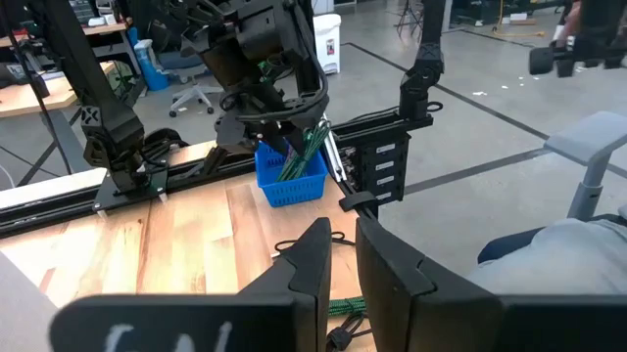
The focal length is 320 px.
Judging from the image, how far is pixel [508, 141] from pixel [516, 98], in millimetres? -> 886 mm
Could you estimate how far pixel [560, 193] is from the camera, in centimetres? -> 180.5 cm
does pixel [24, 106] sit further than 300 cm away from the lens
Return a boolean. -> false
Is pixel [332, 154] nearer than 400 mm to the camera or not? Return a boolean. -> false
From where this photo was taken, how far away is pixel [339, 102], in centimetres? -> 316.6 cm
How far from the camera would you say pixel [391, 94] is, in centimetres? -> 323.2 cm
